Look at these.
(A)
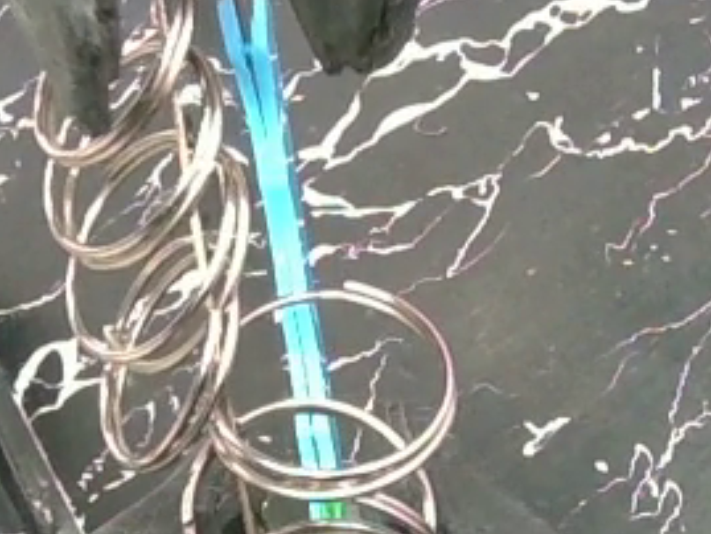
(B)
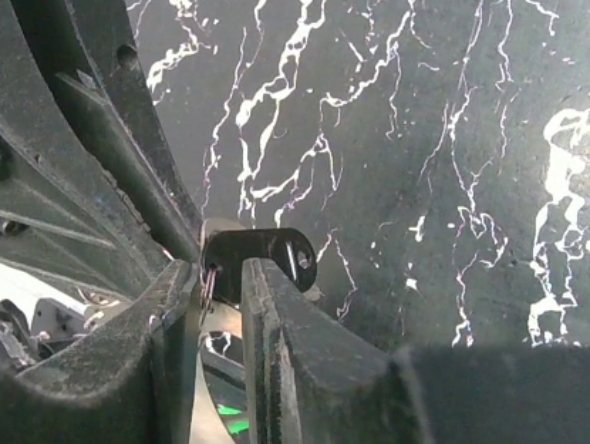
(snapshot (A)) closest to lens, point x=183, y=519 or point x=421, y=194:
point x=183, y=519
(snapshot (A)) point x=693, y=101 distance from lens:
34.1 cm
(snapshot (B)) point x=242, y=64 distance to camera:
43.0 cm
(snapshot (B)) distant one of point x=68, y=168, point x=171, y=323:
point x=68, y=168
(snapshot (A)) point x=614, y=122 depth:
34.6 cm
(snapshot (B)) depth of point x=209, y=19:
44.8 cm
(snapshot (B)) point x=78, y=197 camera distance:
14.4 cm
